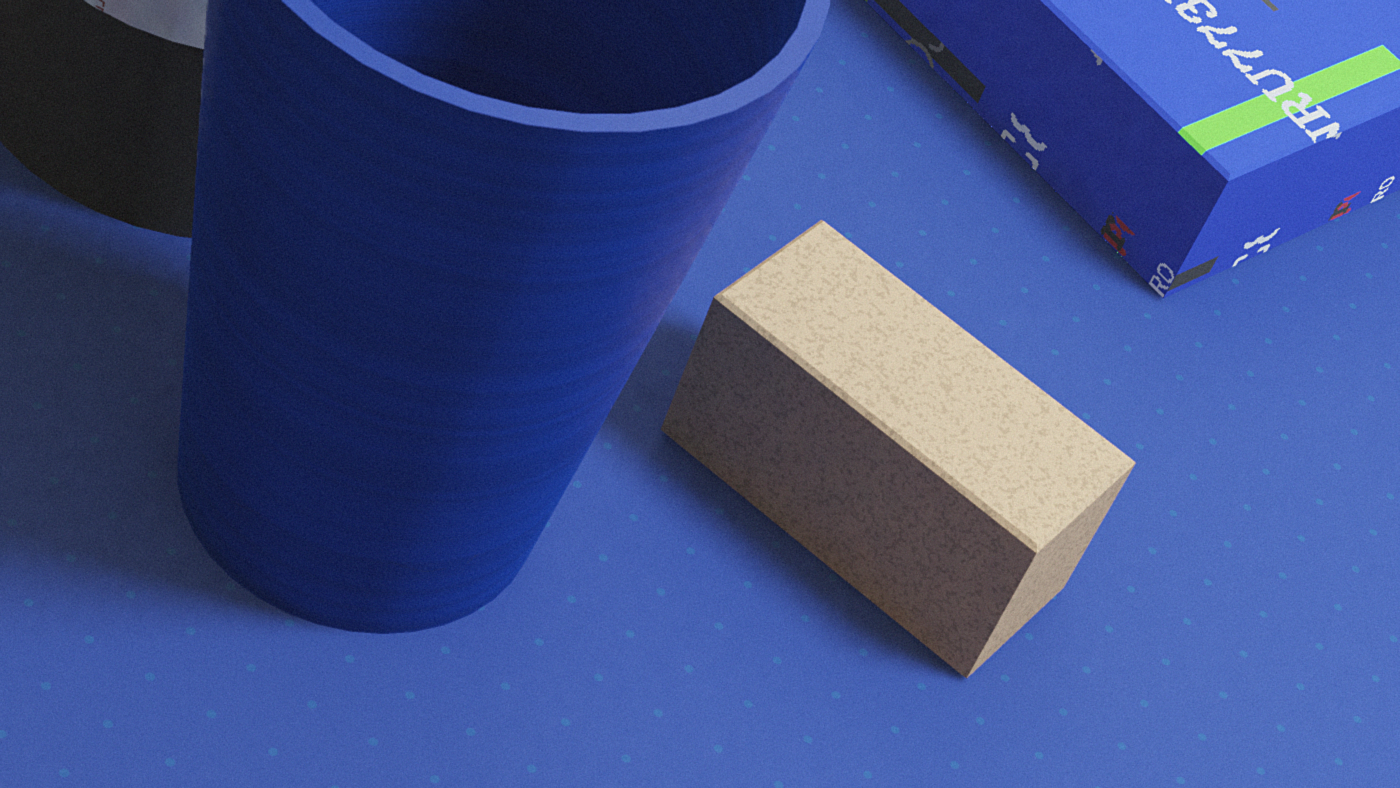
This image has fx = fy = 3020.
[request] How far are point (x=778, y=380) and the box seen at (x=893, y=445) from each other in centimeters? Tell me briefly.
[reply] Straight-line distance, point (x=778, y=380) to the box seen at (x=893, y=445): 2.1 centimetres.
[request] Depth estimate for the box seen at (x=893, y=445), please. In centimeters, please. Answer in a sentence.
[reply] The box seen at (x=893, y=445) is at a depth of 45.0 centimetres.
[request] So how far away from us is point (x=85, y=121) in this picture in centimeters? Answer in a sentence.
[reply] The distance between the lens and point (x=85, y=121) is 46.8 centimetres.
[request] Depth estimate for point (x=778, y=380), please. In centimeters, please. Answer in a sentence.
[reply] Point (x=778, y=380) has a depth from the camera of 45.9 centimetres.
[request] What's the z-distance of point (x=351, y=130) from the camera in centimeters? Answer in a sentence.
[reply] Measured from the camera, point (x=351, y=130) is 35.8 centimetres away.
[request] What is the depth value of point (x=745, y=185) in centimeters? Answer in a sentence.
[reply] Point (x=745, y=185) appears at a camera distance of 52.7 centimetres.
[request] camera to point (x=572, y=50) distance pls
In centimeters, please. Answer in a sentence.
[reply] Seen from the camera, point (x=572, y=50) lies at a depth of 43.0 centimetres.
